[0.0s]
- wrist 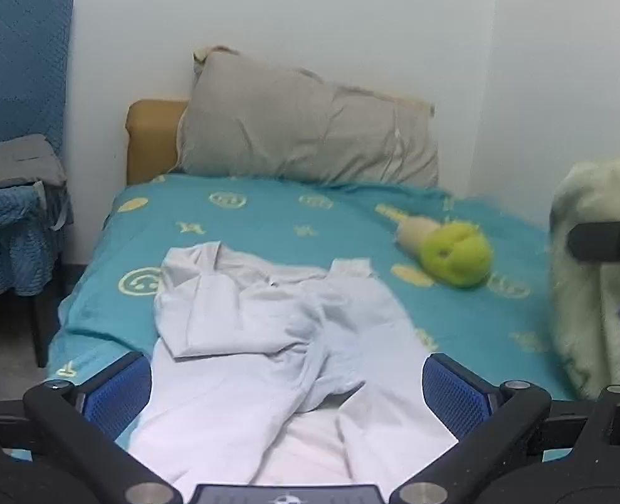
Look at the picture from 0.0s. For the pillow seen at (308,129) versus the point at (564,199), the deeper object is the pillow seen at (308,129).
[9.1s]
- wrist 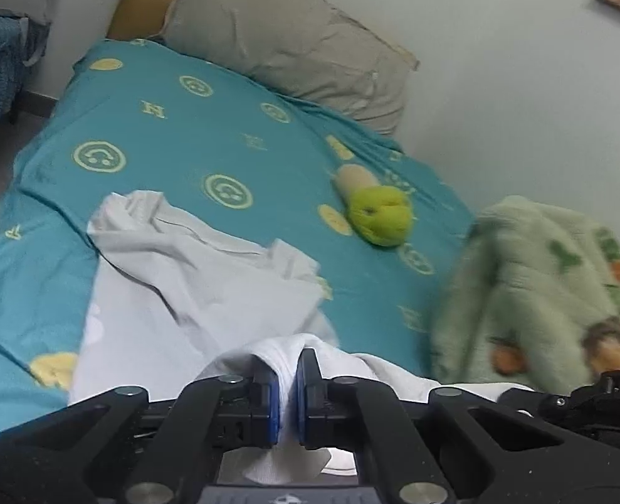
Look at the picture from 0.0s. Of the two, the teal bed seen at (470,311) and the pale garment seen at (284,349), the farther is the teal bed.
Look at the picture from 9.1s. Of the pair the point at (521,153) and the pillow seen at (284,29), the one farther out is the point at (521,153).
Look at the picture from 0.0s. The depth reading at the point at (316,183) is 117.5cm.
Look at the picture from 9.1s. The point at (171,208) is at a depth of 57.0cm.
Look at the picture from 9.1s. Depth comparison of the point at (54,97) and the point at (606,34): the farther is the point at (54,97).
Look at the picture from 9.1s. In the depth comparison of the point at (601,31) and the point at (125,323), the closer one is the point at (125,323).
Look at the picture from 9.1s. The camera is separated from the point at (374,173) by 112.7cm.
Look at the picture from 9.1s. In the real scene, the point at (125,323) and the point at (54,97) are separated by 116.3cm, point to point.
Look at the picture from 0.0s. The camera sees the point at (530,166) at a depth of 129.9cm.
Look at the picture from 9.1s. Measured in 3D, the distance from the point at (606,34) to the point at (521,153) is 45.8cm.
